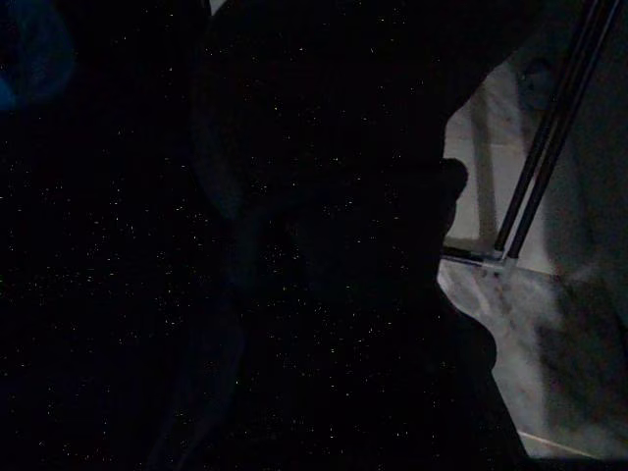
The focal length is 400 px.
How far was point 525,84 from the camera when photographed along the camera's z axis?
89.4cm

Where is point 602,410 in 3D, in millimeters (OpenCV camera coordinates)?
(452, 283, 616)

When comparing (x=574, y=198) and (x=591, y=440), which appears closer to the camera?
(x=591, y=440)

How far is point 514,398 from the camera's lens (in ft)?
2.107

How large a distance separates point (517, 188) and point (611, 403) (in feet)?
1.204

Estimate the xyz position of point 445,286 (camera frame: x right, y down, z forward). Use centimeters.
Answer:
(24.7, 10.6, 73.8)

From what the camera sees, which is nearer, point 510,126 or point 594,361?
point 594,361

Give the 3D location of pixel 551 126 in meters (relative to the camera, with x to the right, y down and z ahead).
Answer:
(0.347, -0.150, 0.574)

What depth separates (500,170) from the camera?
81.0 centimetres

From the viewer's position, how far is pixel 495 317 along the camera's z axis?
700 mm

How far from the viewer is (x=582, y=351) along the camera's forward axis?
2.151 ft

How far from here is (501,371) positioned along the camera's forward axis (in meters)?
0.662

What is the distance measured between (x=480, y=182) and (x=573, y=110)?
285mm

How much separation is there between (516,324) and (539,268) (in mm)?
115

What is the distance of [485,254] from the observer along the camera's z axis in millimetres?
735

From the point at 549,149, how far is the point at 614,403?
1.357 feet

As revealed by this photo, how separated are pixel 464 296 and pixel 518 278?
10.4 centimetres

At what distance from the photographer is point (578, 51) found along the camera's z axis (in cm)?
49.5

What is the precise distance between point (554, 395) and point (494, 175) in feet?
1.369

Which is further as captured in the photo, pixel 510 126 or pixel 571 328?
pixel 510 126

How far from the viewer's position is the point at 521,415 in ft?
2.069
